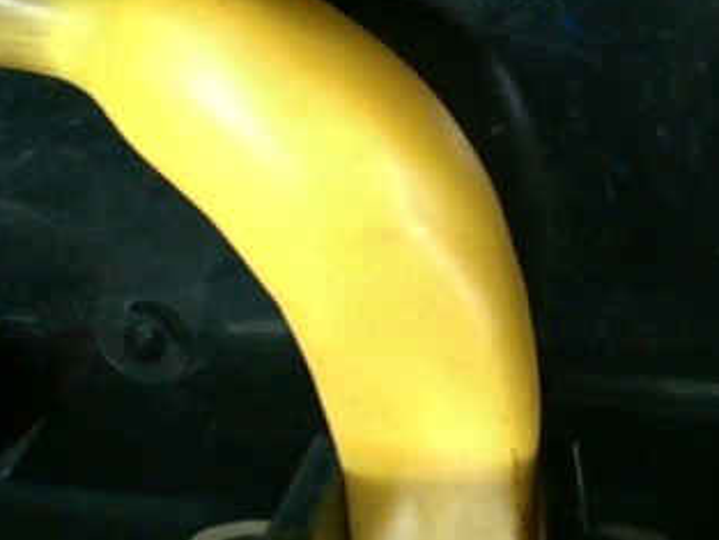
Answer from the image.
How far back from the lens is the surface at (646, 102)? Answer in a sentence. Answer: From the viewpoint of this photo, the surface at (646, 102) is 160 mm away.
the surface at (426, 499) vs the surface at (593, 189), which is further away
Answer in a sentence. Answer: Between the surface at (426, 499) and the surface at (593, 189), the object deeper in the scene is the surface at (593, 189).
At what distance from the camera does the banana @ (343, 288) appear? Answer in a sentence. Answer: The z-distance from the camera to the banana @ (343, 288) is 132 mm.
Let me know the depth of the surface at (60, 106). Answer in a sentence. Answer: In this image, the depth of the surface at (60, 106) is roughly 192 mm.
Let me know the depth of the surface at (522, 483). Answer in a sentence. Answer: Measured from the camera, the surface at (522, 483) is 141 mm away.
